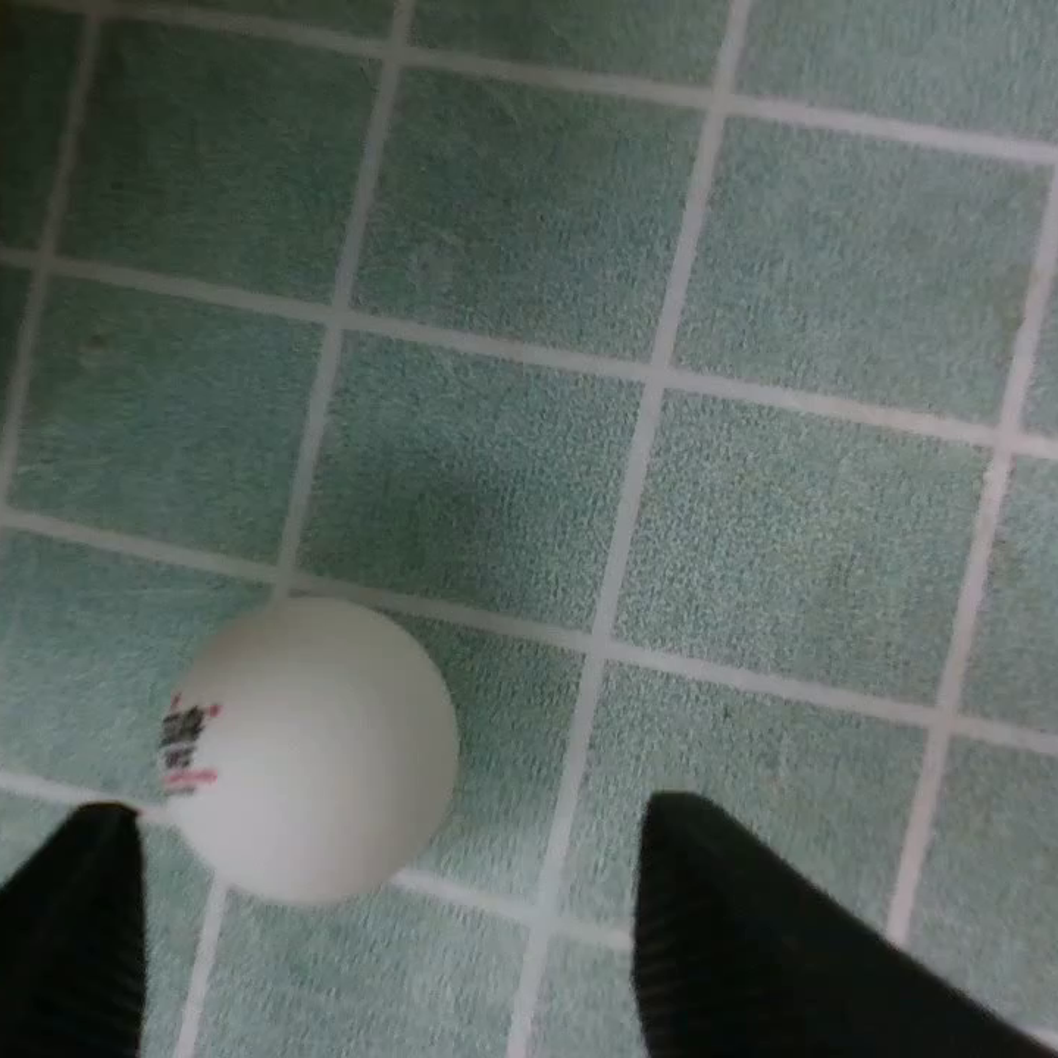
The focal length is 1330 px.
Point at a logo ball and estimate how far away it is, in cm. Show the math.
Pixel: (312, 750)
Opposite edges: (286, 903), (332, 598)
Apparent span = √((332 − 286)² + (903 − 598)²) = 308 px
Physical span ≈ 4.0 cm
Distance from the camera = focal length × physical span ÷ apparent span = 1330 × 4.0 ÷ 308 = 17.3 cm
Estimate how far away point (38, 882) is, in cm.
9.9
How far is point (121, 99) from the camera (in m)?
0.215
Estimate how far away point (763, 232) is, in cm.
19.9
